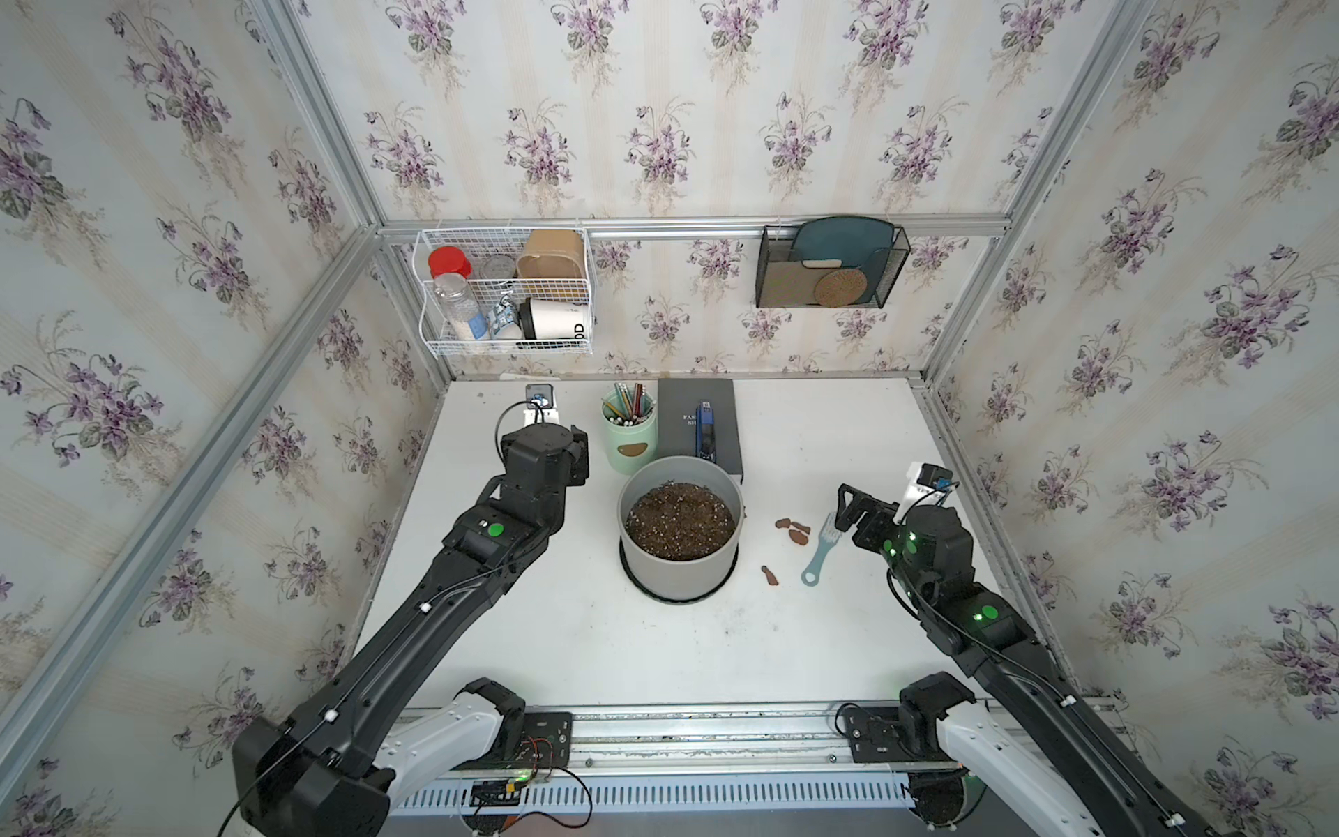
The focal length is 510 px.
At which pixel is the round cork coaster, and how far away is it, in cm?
(836, 289), 99.2 cm
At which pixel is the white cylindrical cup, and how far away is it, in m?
(539, 320), 0.941 m
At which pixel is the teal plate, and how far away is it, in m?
(860, 243), 0.950 m
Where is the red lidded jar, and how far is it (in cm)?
(445, 259), 93.2 cm
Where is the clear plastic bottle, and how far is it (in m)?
(458, 312), 0.922 m
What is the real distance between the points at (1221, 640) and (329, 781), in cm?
98.7
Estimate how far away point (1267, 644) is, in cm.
60.8
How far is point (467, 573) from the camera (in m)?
0.48
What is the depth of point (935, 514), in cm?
58.9
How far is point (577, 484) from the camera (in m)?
0.68
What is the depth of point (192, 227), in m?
0.61
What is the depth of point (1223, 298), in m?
0.66
